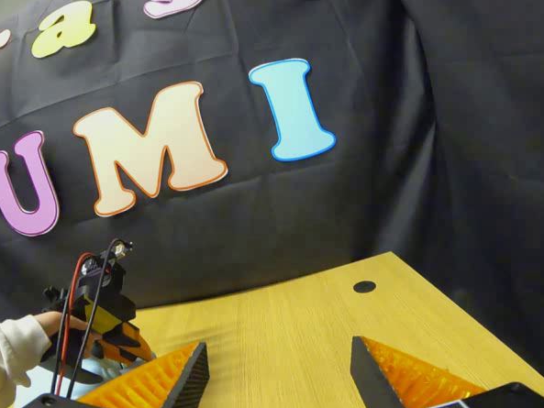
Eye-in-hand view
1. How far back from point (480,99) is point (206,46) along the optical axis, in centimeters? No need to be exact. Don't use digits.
twelve centimetres
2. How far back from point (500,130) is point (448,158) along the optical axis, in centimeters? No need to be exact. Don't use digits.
nineteen centimetres
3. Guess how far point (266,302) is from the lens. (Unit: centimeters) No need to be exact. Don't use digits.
seventy-three centimetres
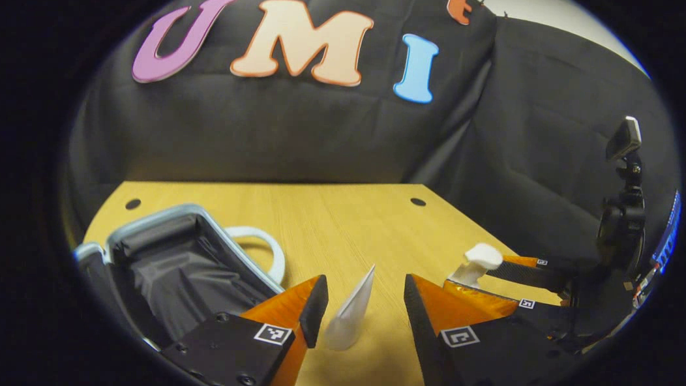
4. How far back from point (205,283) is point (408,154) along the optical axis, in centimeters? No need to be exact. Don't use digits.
forty-five centimetres
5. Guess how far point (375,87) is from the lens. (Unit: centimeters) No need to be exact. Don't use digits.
fifty-one centimetres
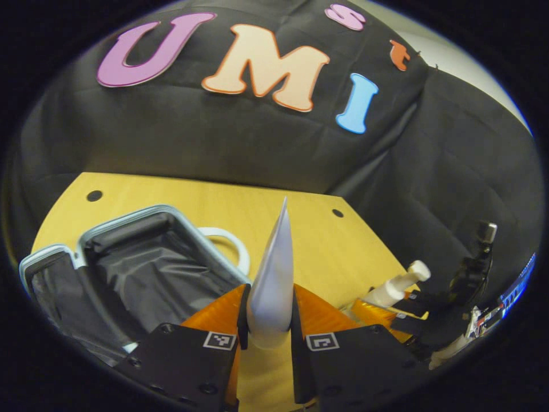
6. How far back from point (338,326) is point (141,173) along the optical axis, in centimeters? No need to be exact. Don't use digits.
forty centimetres
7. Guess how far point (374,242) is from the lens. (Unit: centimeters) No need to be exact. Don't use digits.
sixty-one centimetres
